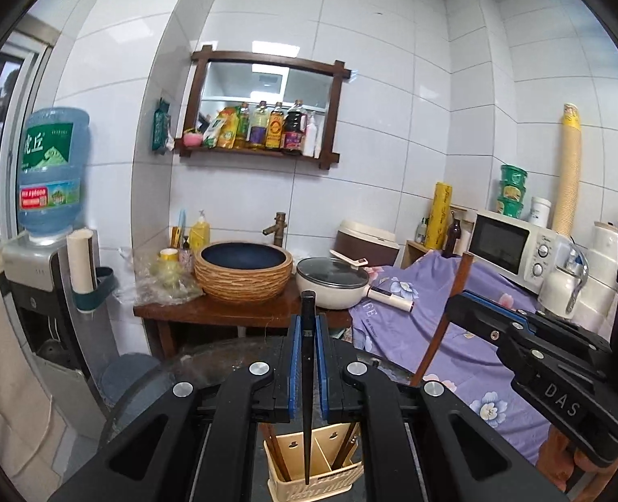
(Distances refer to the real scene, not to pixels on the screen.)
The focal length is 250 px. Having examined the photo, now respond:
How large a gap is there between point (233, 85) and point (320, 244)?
916 mm

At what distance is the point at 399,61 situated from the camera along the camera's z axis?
1.04 m

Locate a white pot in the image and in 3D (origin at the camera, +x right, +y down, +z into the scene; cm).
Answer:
(332,282), at (8.0, 10.8, 84.6)

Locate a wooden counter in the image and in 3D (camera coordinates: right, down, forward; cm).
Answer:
[229,312], at (-26.9, 20.5, 78.6)

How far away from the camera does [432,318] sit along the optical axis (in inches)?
31.95

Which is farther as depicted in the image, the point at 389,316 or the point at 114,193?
the point at 389,316

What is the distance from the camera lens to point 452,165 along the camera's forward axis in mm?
1222

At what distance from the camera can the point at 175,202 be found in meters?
1.04

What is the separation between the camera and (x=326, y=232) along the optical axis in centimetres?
125.1

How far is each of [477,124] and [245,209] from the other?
131.4cm

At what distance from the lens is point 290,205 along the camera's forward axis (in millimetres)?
1173

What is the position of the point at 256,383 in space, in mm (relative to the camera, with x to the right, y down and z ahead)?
(-17, 42, 70)

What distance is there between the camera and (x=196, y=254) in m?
0.87

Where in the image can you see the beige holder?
[313, 487]

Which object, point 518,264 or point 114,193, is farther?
point 518,264

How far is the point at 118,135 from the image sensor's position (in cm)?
56.8

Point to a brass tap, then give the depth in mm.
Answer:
(278, 227), 1085 mm

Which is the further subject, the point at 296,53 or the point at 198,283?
the point at 296,53

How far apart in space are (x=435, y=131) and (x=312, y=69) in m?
0.79

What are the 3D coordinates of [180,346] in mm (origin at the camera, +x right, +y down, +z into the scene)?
(-512, 377, 837)

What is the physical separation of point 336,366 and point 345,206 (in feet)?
3.92

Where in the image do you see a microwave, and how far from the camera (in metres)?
[512,242], 0.759 metres

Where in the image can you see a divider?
(324,456)
